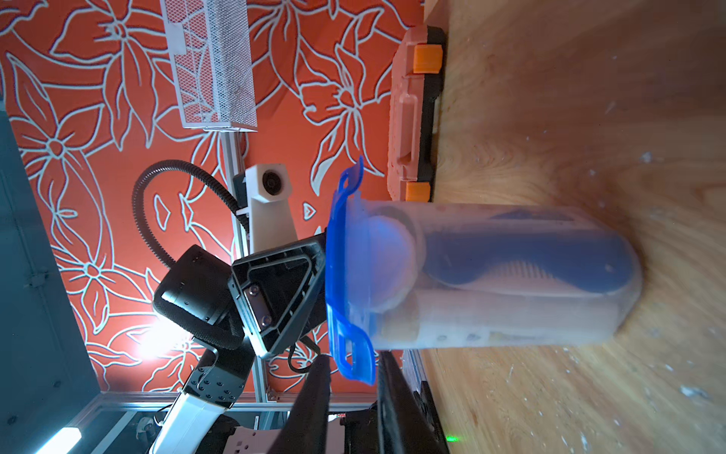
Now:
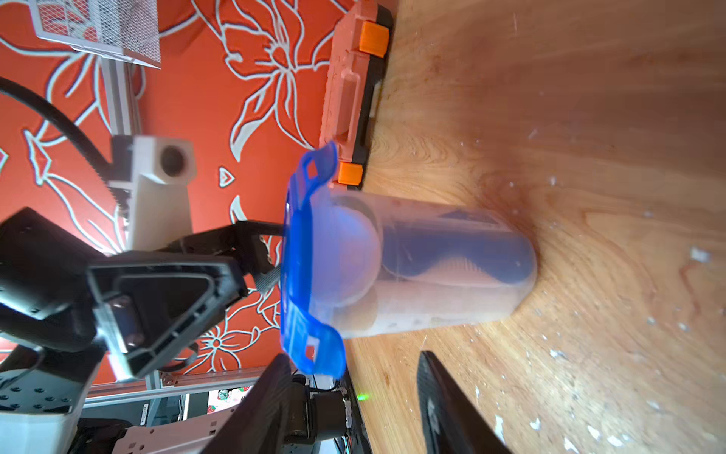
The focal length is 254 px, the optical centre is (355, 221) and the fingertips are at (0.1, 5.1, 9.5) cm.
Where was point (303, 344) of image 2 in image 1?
[343, 348]
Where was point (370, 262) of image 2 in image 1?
[405, 268]
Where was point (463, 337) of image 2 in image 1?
[556, 367]
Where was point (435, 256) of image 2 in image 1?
[487, 261]
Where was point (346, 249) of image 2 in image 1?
[382, 257]
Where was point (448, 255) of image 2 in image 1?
[505, 260]
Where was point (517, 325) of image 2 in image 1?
[626, 351]
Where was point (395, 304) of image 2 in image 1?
[439, 314]
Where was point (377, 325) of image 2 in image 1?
[423, 337]
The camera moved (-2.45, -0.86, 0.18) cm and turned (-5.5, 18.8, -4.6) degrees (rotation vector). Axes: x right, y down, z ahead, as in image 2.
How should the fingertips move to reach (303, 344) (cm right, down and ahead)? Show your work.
Match in image 1: (343, 348)
Lens distortion: small
With the camera's turn undone = (343, 348) rotated by (5.5, -18.8, 4.6) degrees = (248, 322)
Parallax in x = 248 - 303 = -55 px
Pixels from centre = 248 - 355 = -107 px
Depth = (focal length * move right - pixels from centre * move ahead) / parallax = (254 * (-2.45) - (-107) * 0.18) / (-55) = (-622.3 - (-19.26)) / (-55) = -603.04 / (-55) = 11.0 cm
Right of the camera: about -2.2 cm
Down from the camera: about 4.9 cm
From the fingertips = (right, down, depth) - fingertips = (-2.2, 4.9, 11.0) - (0.1, 5.1, 9.5) = (-2.3, -0.2, 1.5) cm
Between the fingers? maybe
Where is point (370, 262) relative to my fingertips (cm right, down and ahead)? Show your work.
Match in image 1: (405, 268)
Lens distortion: small
With the camera's turn undone = (405, 268) rotated by (5.5, -18.8, 4.6) degrees = (318, 243)
Parallax in x = 318 - 370 = -52 px
Pixels from centre = 318 - 355 = -37 px
Depth = (focal length * move right - pixels from centre * move ahead) / parallax = (254 * (-2.45) - (-37) * 0.18) / (-52) = (-622.3 - (-6.66)) / (-52) = -615.64 / (-52) = 11.8 cm
Right of the camera = (x - centre x) * depth / focal length = (370 - 355) * 11.8 / 254 = 0.7 cm
Down from the camera = (y - centre y) * depth / focal length = (262 - 221) * 11.8 / 254 = 1.9 cm
From the fingertips = (right, down, depth) - fingertips = (0.7, 1.9, 11.8) - (0.1, 5.1, 9.5) = (0.6, -3.2, 2.3) cm
Between the fingers? no
